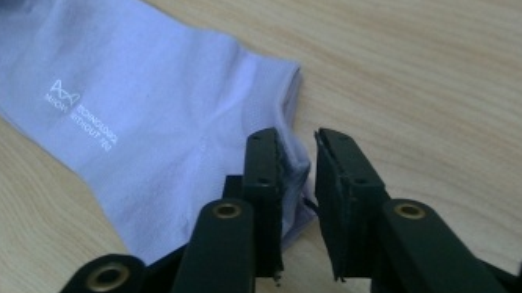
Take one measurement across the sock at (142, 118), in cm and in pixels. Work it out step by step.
True size ≈ 8.8 cm
Edges: (103, 209), (183, 25)
Size in the image = √((183 − 103)² + (209 − 25)²) = 201 px
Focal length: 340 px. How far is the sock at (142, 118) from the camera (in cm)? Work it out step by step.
Distance from the camera = focal length × true size / size in the image = 340 × 8.8 / 201 = 14.9 cm
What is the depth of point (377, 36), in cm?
15.3
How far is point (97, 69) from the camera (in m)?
0.16
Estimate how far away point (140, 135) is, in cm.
13.0
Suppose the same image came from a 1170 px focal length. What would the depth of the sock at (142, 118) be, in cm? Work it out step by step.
Distance from the camera = focal length × true size / size in the image = 1170 × 8.8 / 201 = 51.2 cm
